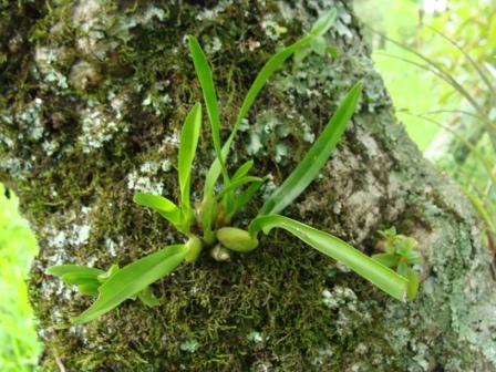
**Question:** In three-dimensional space, how far apart are the spot at column 352, row 210 and the rosette of leaves at column 230, row 198 in mm? Return JSON.
**Answer:** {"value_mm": 101}

**Question:** Need depth of the rosette of leaves from the camera. Report lengths in mm. Return JSON.
**Answer:** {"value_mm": 543}

**Question:** Length of the straight line joining the spot at column 381, row 188 and the spot at column 420, row 225 in mm? Return JSON.
**Answer:** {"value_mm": 40}

**Question:** At what distance from the camera does the spot at column 381, row 188 appear in mm? Return JSON.
**Answer:** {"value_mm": 620}

